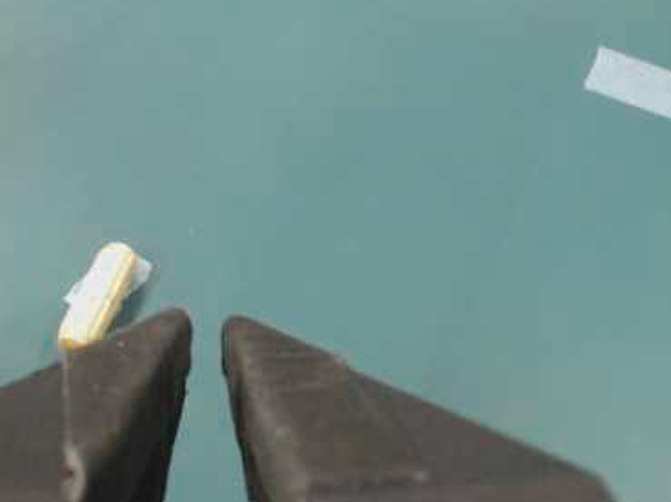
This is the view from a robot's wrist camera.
1. Hey, which is nearer the camera, the spot at pixel (411, 95) or the spot at pixel (400, 373)?
[a] the spot at pixel (411, 95)
[b] the spot at pixel (400, 373)
b
2. Hey, which is nearer the camera, the spot at pixel (471, 70) or the spot at pixel (248, 253)?
[a] the spot at pixel (471, 70)
[b] the spot at pixel (248, 253)
b
3. Camera-to-spot at pixel (280, 219) range?
[a] 10 inches
[b] 38 inches
[c] 20 inches
[d] 74 inches
a
4. Does the spot at pixel (319, 128) fall at a range of less than 30 inches from the camera?
[a] No
[b] Yes
b
